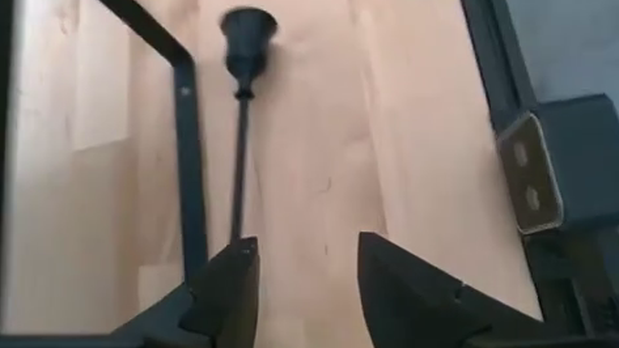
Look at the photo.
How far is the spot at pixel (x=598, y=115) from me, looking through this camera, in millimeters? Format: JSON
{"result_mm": 154}
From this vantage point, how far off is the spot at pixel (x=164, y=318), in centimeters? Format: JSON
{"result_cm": 6.1}
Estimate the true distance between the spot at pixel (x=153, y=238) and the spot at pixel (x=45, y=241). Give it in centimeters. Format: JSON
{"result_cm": 7.6}
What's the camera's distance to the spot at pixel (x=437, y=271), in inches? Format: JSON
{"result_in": 3.3}
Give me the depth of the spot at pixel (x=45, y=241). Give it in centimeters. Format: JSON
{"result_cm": 24.7}
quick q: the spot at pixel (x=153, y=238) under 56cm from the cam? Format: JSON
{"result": true}
